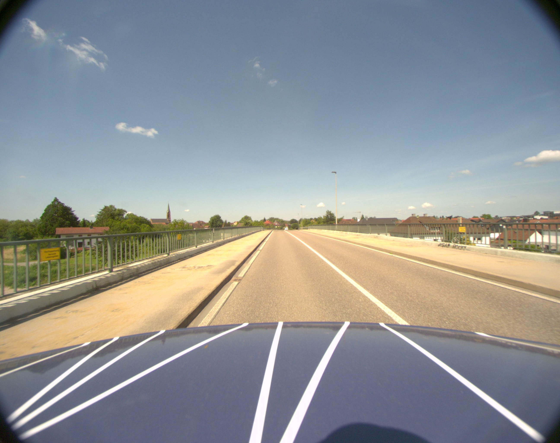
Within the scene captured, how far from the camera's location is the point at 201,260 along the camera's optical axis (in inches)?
332

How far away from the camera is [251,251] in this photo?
1100 centimetres

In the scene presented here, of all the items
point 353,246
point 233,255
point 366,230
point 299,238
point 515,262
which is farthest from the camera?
point 299,238

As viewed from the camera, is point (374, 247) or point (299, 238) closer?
point (374, 247)

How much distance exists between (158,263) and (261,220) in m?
64.5

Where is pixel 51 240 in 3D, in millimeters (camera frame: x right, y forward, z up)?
(-69610, 59747, -5070)

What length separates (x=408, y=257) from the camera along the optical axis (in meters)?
7.88

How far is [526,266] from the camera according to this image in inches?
230

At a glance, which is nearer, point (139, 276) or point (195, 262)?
point (139, 276)

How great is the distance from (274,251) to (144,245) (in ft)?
22.6

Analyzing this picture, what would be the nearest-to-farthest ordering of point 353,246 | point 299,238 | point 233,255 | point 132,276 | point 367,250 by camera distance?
point 132,276 → point 233,255 → point 367,250 → point 353,246 → point 299,238

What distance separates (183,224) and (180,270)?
68.5 metres

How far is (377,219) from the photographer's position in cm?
6771

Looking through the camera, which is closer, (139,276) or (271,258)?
(139,276)

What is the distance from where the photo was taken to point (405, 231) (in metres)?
12.1

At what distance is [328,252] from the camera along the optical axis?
10634 millimetres

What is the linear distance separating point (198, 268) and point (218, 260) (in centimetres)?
128

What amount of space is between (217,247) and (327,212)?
3410 cm

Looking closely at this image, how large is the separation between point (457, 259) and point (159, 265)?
10477mm

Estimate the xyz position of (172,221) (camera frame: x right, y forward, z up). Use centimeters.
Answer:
(-3724, 6754, 82)

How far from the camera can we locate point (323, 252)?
10.5 m

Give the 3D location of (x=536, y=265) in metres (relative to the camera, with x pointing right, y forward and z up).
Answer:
(7.49, 5.77, -1.23)

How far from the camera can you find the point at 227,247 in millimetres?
12475
